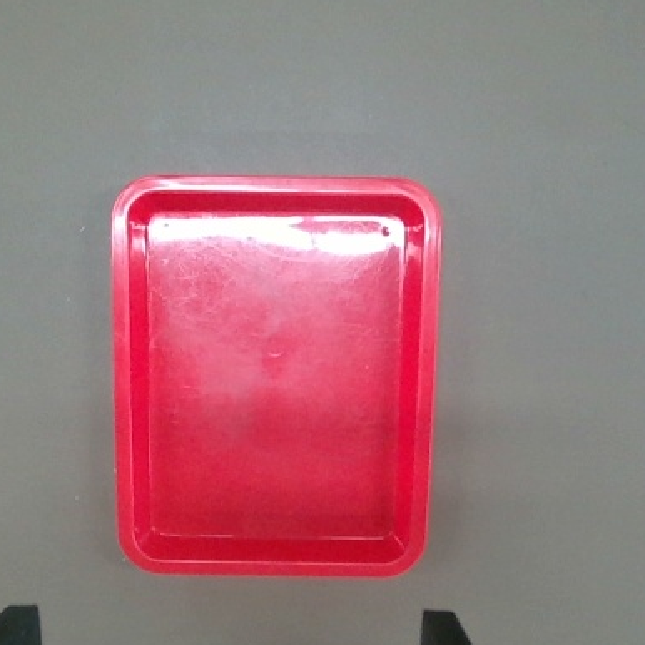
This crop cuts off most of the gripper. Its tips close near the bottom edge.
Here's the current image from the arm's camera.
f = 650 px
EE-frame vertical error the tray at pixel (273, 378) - up 2 centimetres
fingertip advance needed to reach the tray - 40 centimetres
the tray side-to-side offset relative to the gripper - right 1 centimetre
